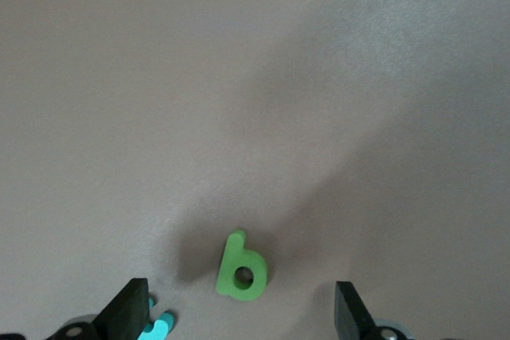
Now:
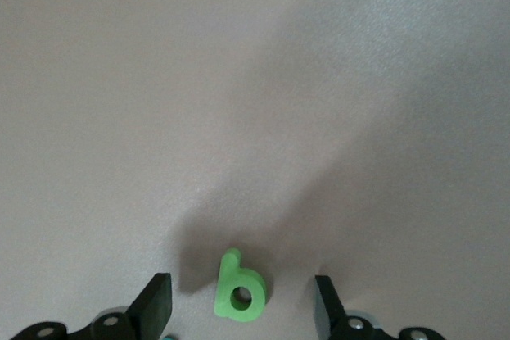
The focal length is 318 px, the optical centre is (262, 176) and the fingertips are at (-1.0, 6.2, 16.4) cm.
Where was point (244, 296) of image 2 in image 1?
[246, 276]
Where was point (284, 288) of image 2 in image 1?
[286, 271]
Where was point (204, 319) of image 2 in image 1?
[204, 297]
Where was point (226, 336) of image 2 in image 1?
[225, 314]
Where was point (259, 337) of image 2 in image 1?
[257, 317]
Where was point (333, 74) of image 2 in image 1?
[348, 71]
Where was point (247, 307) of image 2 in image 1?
[249, 287]
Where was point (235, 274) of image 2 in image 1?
[239, 254]
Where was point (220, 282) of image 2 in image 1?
[224, 261]
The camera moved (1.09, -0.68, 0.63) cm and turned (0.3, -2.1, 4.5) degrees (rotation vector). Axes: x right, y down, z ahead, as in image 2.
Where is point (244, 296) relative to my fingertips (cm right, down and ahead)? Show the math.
Same point in image 1: (246, 276)
Lens distortion: small
With the camera's turn undone = (246, 276) rotated by (-0.3, 2.1, -4.5) degrees = (266, 278)
Parallax in x = 266 − 244 = 22 px
Pixels from centre = 266 − 262 = 4 px
Depth = (focal length × move right − pixels from centre × move ahead) ÷ parallax = (318 × 1.09 − 4 × 0.63) ÷ 22 = (346.62 − 2.52) ÷ 22 = 344.1 ÷ 22 = 15.6 cm
Right of the camera = (x − centre x) × depth ÷ focal length = (244 − 262) × 15.6 ÷ 318 = -0.9 cm
Down from the camera = (y − centre y) × depth ÷ focal length = (296 − 176) × 15.6 ÷ 318 = 5.9 cm
Offset = (right, down, depth) − fingertips = (-0.9, 5.9, 15.6) − (-1.0, 6.2, 16.4) = (0.1, -0.3, -0.8) cm
Would the fingertips close on that exact spot? yes
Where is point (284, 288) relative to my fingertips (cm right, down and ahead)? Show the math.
Same point in image 1: (286, 271)
Lens distortion: small
With the camera's turn undone = (286, 271) rotated by (-0.3, 2.1, -4.5) degrees = (305, 271)
Parallax in x = 305 − 284 = 21 px
Pixels from centre = 305 − 262 = 43 px
Depth = (focal length × move right − pixels from centre × move ahead) ÷ parallax = (318 × 1.09 − 43 × 0.63) ÷ 21 = (346.62 − 27.09) ÷ 21 = 319.53 ÷ 21 = 15.2 cm
Right of the camera = (x − centre x) × depth ÷ focal length = (284 − 262) × 15.2 ÷ 318 = 1.1 cm
Down from the camera = (y − centre y) × depth ÷ focal length = (288 − 176) × 15.2 ÷ 318 = 5.4 cm
Offset = (right, down, depth) − fingertips = (1.1, 5.4, 15.2) − (-1.0, 6.2, 16.4) = (2.1, -0.8, -1.2) cm
Would the fingertips close on that exact spot? maybe
